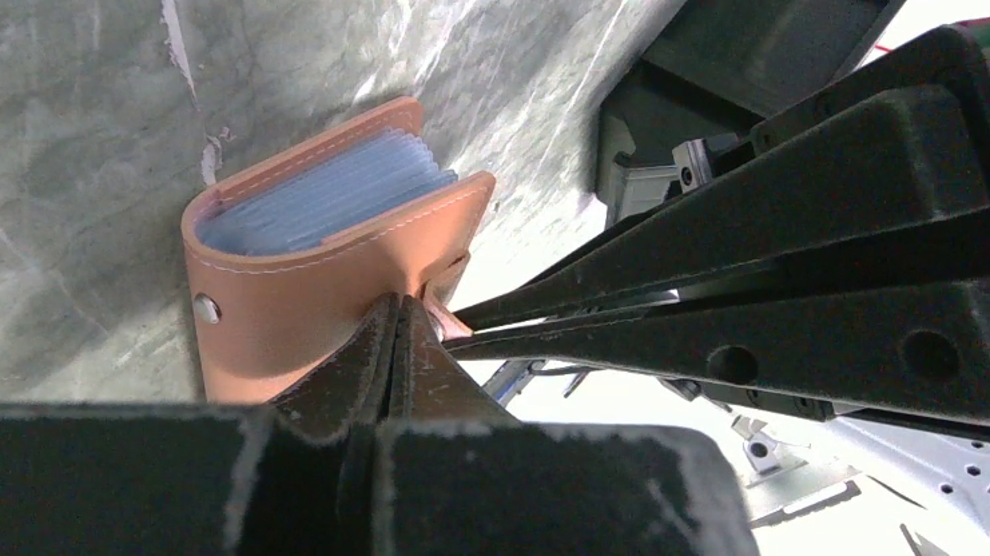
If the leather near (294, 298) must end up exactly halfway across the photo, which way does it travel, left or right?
right
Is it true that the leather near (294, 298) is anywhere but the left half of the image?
no
